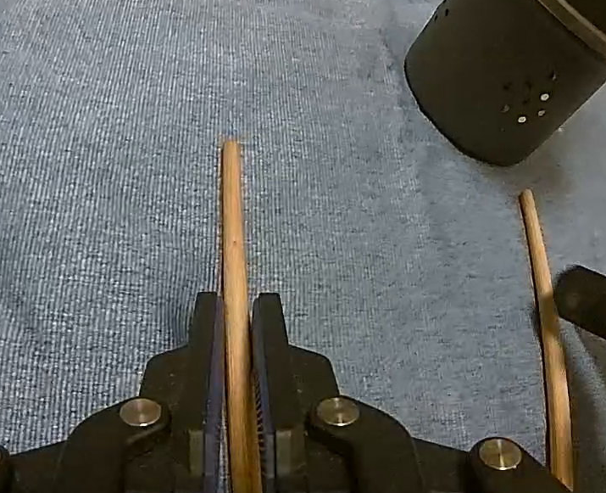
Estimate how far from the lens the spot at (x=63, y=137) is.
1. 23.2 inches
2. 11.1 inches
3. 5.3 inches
3. 5.3 inches
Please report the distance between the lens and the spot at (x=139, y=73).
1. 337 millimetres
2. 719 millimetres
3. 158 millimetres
3. 158 millimetres
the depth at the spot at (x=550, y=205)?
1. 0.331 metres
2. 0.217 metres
2. 0.217 metres
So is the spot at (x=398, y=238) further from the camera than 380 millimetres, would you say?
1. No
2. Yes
1. No
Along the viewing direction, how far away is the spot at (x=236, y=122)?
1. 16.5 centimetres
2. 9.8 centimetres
1. 16.5 centimetres
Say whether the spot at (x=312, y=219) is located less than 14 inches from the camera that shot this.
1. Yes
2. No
1. Yes
